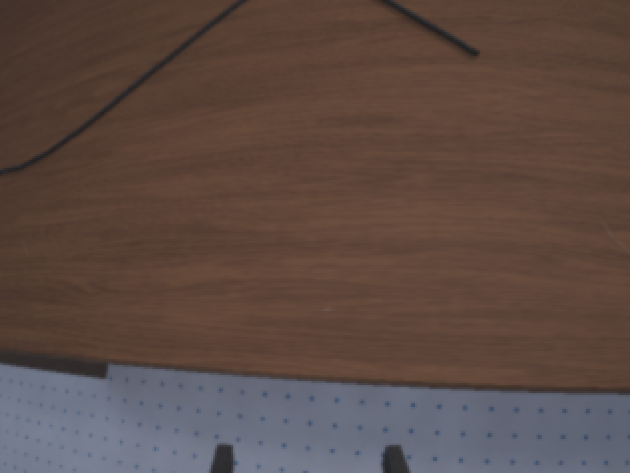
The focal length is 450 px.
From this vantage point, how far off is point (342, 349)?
Approximately 21.6 cm.
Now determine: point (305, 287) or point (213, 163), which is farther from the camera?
Point (213, 163).
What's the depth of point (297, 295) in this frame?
Approximately 23.2 cm.
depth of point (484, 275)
Approximately 21.3 cm.
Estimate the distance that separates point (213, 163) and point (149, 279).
Approximately 8.3 cm.
